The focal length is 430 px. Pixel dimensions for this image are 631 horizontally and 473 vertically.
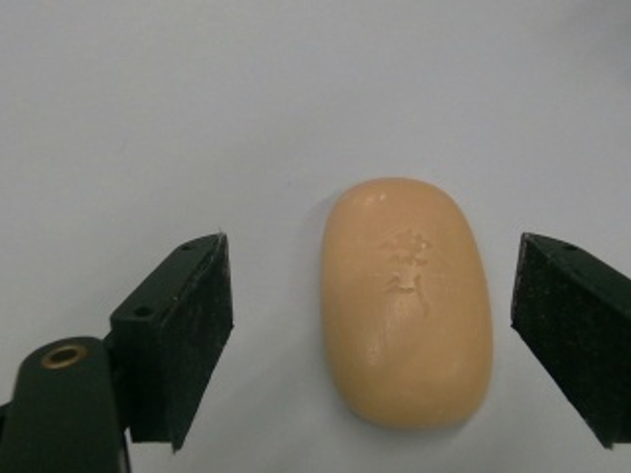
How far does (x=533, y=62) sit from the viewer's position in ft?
0.770

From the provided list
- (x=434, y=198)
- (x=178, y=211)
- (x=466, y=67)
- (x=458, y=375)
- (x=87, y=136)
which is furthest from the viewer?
(x=466, y=67)

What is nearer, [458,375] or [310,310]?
[458,375]

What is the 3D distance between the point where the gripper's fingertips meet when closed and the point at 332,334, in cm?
3.8

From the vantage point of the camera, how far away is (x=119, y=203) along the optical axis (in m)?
0.186

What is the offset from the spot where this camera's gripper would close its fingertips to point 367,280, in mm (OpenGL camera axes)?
(5, -7, -30)

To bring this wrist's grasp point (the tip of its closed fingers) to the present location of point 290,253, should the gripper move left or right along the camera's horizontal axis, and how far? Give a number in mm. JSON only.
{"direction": "left", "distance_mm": 23}

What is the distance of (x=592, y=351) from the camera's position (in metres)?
0.074

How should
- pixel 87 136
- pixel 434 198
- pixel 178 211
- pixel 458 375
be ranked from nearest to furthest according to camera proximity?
pixel 458 375 → pixel 434 198 → pixel 178 211 → pixel 87 136

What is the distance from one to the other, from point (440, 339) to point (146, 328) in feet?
0.309

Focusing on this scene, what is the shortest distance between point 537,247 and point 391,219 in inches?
2.71

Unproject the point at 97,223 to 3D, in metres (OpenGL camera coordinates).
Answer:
(-0.091, 0.005, -0.181)

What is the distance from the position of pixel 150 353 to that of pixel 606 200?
19.9 cm

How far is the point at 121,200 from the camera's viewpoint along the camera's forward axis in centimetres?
18.7

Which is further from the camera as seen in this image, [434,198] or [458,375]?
[434,198]

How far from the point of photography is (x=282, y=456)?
0.448 ft

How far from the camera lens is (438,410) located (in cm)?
12.9

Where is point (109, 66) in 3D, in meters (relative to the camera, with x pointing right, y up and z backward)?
(-0.110, 0.091, -0.231)

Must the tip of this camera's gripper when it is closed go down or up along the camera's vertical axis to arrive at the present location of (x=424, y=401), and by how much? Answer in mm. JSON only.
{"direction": "down", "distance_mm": 42}

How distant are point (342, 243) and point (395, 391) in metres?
0.053

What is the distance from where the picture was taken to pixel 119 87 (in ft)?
0.731

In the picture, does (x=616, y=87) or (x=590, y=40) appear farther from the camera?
(x=590, y=40)

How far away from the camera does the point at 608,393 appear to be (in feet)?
0.230

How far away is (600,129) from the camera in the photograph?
209 millimetres

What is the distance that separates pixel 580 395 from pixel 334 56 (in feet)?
0.683

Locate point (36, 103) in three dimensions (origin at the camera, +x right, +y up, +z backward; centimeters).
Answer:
(-14.0, 6.7, -21.7)

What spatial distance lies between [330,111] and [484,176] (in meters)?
0.081
